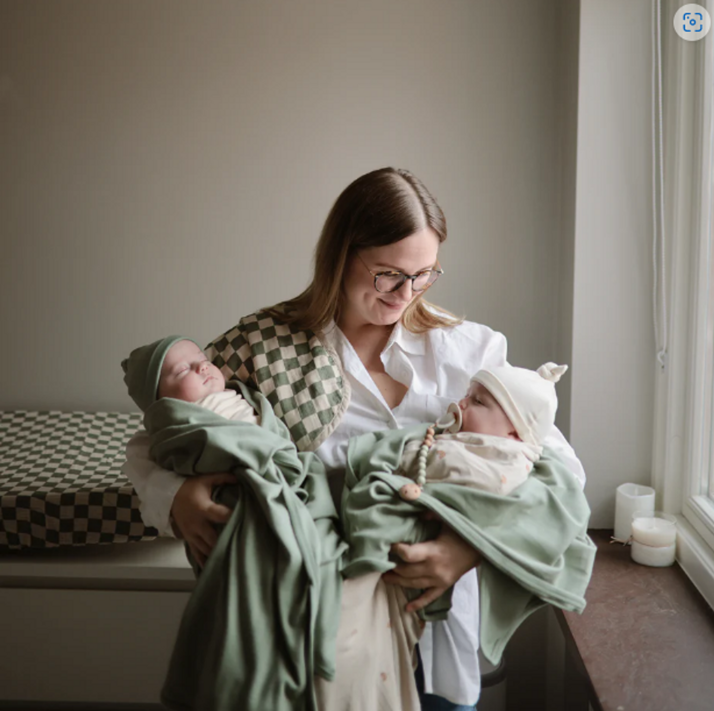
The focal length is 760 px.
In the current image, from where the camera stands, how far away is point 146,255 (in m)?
2.75

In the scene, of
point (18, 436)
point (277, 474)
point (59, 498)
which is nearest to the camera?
point (277, 474)

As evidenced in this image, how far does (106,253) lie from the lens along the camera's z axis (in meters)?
2.77

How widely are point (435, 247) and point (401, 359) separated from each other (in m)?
0.26

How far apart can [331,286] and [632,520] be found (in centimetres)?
116

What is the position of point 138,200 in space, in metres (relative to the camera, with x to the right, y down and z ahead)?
(-0.79, -0.56, 2.72)

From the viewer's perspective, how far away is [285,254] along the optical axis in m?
2.72

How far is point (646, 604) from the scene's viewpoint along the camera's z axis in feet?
6.21

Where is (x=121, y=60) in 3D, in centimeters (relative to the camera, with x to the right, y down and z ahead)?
(-83, -103, 265)

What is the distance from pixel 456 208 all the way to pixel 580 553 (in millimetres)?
1487

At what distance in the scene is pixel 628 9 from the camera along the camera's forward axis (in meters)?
2.11

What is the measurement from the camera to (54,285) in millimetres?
2805

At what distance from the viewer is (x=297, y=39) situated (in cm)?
258

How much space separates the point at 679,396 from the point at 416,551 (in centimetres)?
116

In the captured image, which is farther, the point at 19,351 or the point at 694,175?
the point at 19,351

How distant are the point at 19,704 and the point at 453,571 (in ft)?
4.82

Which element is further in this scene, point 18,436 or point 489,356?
point 18,436

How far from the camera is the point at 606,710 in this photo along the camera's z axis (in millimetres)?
1515

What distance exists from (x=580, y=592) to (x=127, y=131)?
2.17m

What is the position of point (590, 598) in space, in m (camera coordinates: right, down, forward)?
(0.60, 0.63, 1.95)

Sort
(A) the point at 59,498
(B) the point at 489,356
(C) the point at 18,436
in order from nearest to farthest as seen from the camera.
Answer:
(B) the point at 489,356 → (A) the point at 59,498 → (C) the point at 18,436

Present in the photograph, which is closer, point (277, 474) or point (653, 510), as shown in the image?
point (277, 474)

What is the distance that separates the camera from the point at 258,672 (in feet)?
4.07
